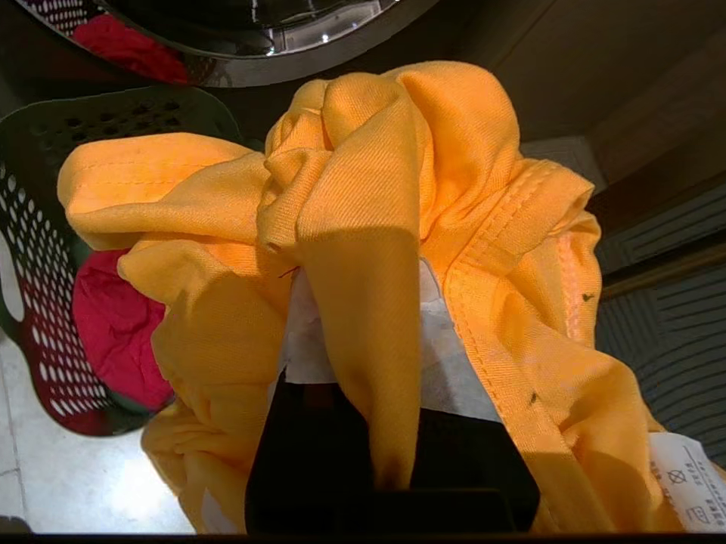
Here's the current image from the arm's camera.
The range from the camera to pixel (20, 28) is 0.449 m.
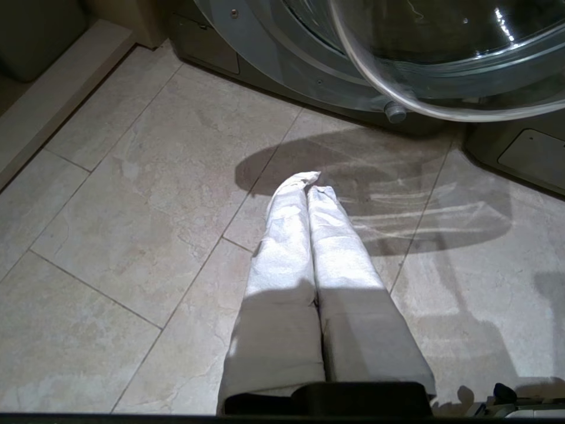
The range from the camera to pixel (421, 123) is 0.803 m.
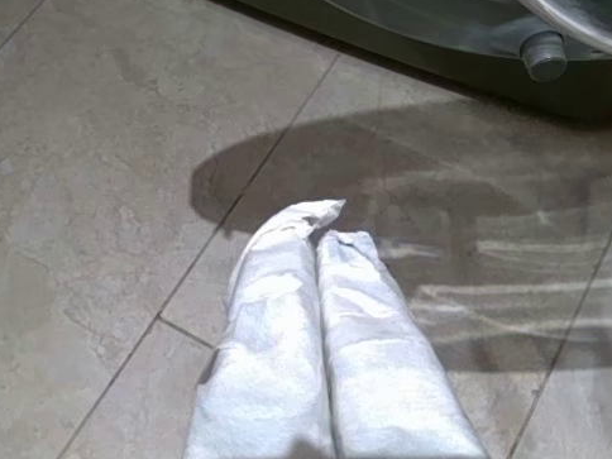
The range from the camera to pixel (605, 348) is 0.755 m.
